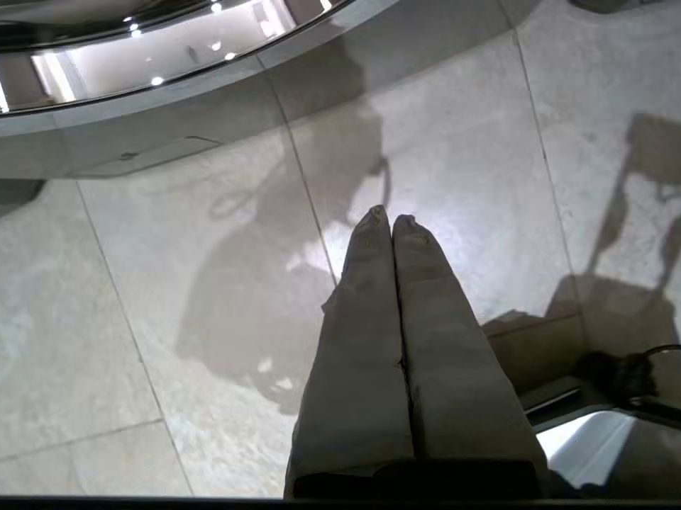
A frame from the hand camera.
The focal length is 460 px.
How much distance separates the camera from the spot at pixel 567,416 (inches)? About 18.3 inches.
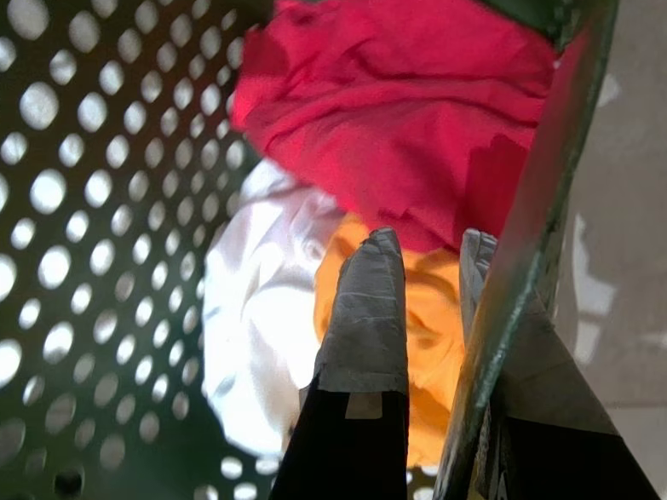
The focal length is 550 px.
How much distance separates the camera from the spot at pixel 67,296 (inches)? About 9.4 inches.
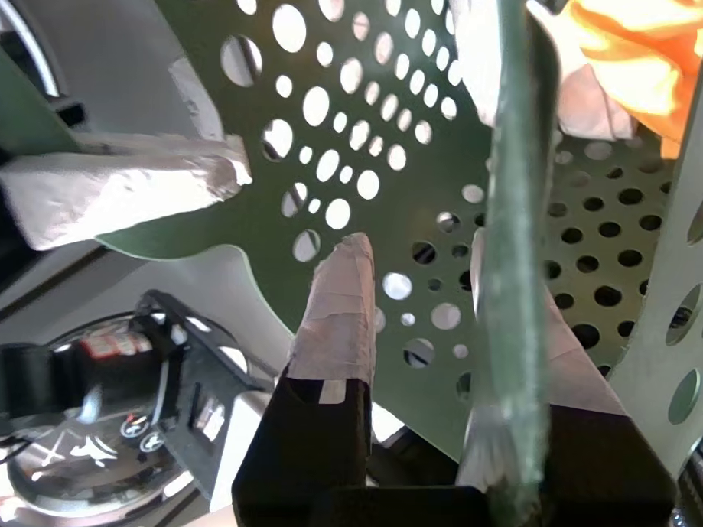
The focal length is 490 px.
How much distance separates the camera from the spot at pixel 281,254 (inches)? About 8.5 inches.
